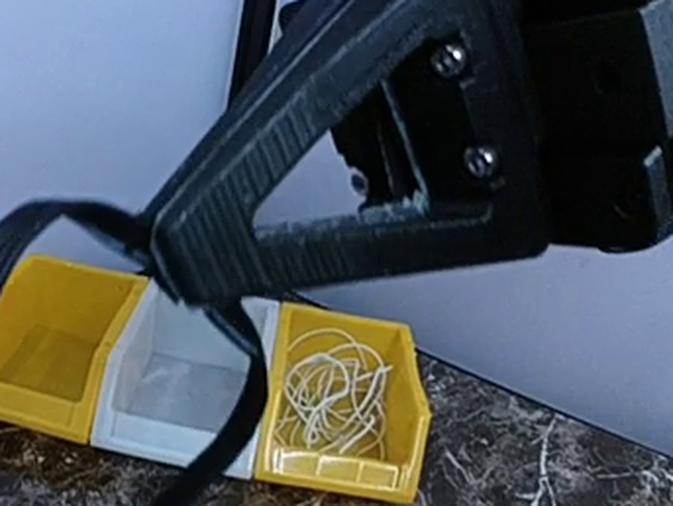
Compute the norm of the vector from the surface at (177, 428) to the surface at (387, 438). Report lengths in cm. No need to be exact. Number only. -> 17
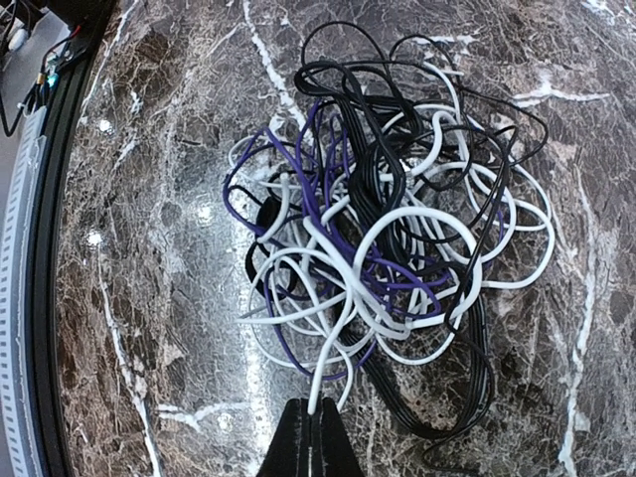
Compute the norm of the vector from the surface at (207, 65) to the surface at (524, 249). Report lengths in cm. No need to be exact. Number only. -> 24
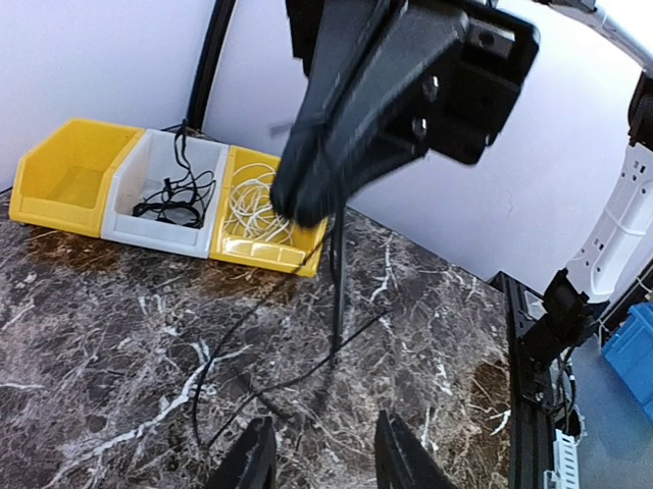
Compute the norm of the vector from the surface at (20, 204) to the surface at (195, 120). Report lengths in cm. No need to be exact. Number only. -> 49
